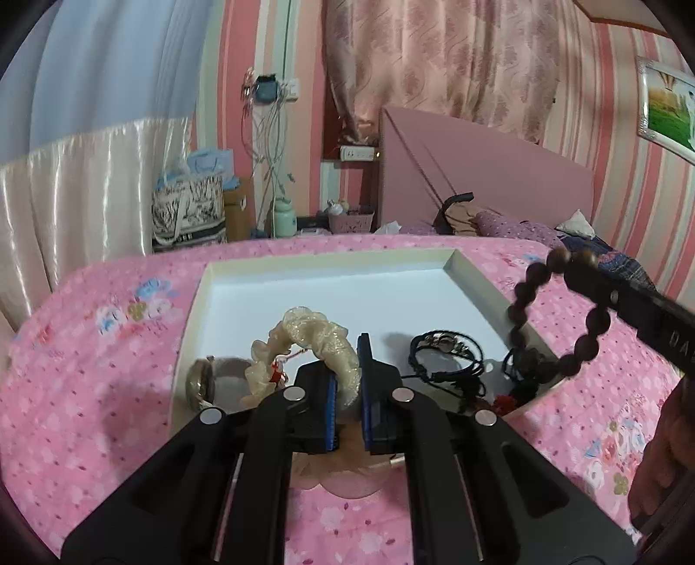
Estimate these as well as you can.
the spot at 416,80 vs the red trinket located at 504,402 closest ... The red trinket located at 504,402.
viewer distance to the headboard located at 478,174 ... 1.154 m.
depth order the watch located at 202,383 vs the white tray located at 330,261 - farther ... The white tray.
